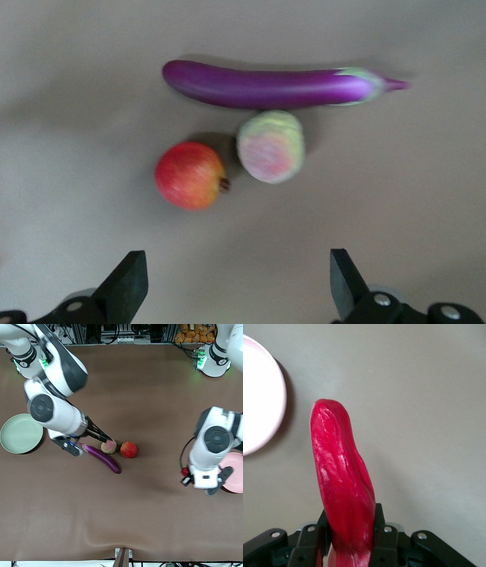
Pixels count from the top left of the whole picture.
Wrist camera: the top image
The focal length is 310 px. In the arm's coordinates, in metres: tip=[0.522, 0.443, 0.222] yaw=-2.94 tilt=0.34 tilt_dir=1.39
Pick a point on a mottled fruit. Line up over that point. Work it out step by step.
Mottled fruit: pixel (271, 147)
Where the gripper would land: (268, 135)
Offset right in the image: about 0.004 m
Offset up in the image: about -0.011 m
Image right, in the arm's axes = (cos(yaw), sin(yaw)) = (cos(-2.94), sin(-2.94)) = (-0.980, -0.200)
Image up, in the arm's axes = (-sin(yaw), cos(yaw)) = (0.200, -0.980)
Move = offset right * image right + offset up * image up = 0.004 * (-0.980, -0.200) + (-0.011) * (0.200, -0.980) = (-0.006, 0.010) m
Goal = tip + move = (0.522, 0.443) + (-0.006, 0.010) = (0.516, 0.453) m
Length of the move = sqrt((-0.006)^2 + 0.010^2) = 0.012 m
Lined up already (within 0.02 m)? 0.012 < 0.02, so yes
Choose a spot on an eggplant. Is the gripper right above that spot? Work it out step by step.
Eggplant: pixel (273, 87)
Where the gripper would land: (268, 135)
Offset right in the image: about 0.003 m
Offset up in the image: about 0.041 m
Image right, in the arm's axes = (cos(yaw), sin(yaw)) = (cos(-2.94), sin(-2.94)) = (-0.980, -0.200)
Image up, in the arm's axes = (-sin(yaw), cos(yaw)) = (0.200, -0.980)
Move = offset right * image right + offset up * image up = 0.003 * (-0.980, -0.200) + 0.041 * (0.200, -0.980) = (0.005, -0.041) m
Goal = tip + move = (0.522, 0.443) + (0.005, -0.041) = (0.527, 0.402) m
Length of the move = sqrt(0.005^2 + (-0.041)^2) = 0.041 m
Lined up (within 0.02 m)? 0.041 >= 0.02, so no
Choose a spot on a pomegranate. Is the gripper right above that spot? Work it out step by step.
Pomegranate: pixel (190, 176)
Where the gripper would land: (268, 135)
Offset right in the image: about -0.083 m
Offset up in the image: about -0.050 m
Image right, in the arm's axes = (cos(yaw), sin(yaw)) = (cos(-2.94), sin(-2.94)) = (-0.980, -0.200)
Image up, in the arm's axes = (-sin(yaw), cos(yaw)) = (0.200, -0.980)
Move = offset right * image right + offset up * image up = -0.083 * (-0.980, -0.200) + (-0.050) * (0.200, -0.980) = (0.071, 0.066) m
Goal = tip + move = (0.522, 0.443) + (0.071, 0.066) = (0.593, 0.509) m
Length of the move = sqrt(0.071^2 + 0.066^2) = 0.097 m
Lined up (within 0.02 m)? 0.097 >= 0.02, so no
